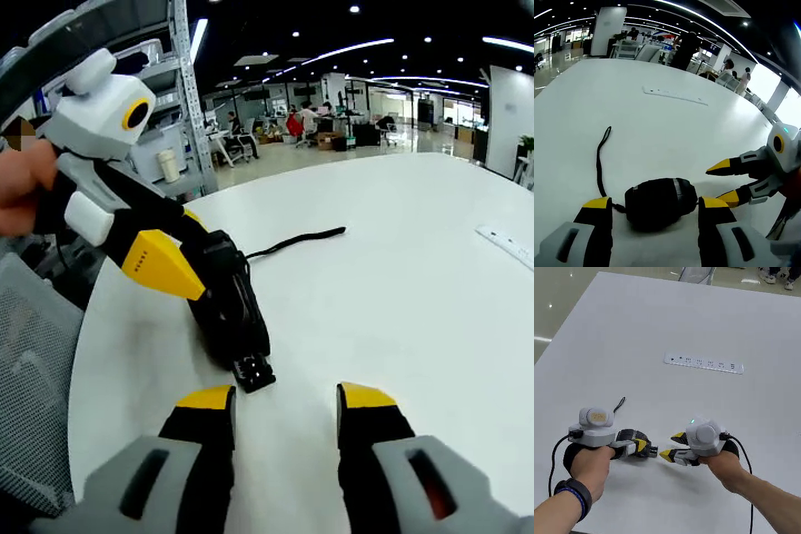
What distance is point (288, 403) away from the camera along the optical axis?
14.0cm

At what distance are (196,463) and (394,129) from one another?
563.9 cm

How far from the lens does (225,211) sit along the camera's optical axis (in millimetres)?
426

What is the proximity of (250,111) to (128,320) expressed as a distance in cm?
636.5

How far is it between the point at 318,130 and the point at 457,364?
506.6 cm

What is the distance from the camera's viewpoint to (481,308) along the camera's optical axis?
0.500ft

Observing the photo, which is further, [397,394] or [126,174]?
[126,174]

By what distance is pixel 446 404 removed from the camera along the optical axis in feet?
0.343

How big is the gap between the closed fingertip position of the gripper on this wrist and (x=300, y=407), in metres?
0.032

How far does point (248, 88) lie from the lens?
15.997ft

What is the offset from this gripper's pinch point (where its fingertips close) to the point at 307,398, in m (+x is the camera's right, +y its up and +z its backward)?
(0.011, -0.024, -0.018)

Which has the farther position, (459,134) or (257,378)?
(459,134)

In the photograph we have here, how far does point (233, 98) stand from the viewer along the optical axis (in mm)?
4970

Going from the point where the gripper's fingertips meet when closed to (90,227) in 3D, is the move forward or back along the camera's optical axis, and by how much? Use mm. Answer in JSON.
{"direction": "back", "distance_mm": 18}

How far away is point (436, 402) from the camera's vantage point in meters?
0.109

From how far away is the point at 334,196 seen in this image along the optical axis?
39.9 cm

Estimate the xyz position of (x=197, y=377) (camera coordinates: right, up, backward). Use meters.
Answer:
(-0.058, -0.088, -0.169)

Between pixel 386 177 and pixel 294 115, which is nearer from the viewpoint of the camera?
pixel 386 177

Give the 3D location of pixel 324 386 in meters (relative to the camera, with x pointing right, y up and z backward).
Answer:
(0.038, -0.083, -0.144)

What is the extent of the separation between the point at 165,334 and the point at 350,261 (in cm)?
20.8

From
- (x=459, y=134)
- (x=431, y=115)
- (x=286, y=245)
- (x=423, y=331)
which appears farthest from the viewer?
(x=431, y=115)

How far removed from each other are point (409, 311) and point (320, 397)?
0.359 ft

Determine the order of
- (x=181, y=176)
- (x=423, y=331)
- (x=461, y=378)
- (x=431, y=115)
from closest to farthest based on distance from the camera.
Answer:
(x=461, y=378), (x=423, y=331), (x=181, y=176), (x=431, y=115)

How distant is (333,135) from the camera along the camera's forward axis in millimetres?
3937

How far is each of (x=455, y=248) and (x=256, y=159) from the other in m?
4.416

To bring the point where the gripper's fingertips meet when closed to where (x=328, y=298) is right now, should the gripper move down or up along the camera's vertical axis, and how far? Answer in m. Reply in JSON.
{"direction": "up", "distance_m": 0.037}

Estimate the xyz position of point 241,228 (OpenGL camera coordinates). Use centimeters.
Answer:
(-3.9, 5.9, -35.5)
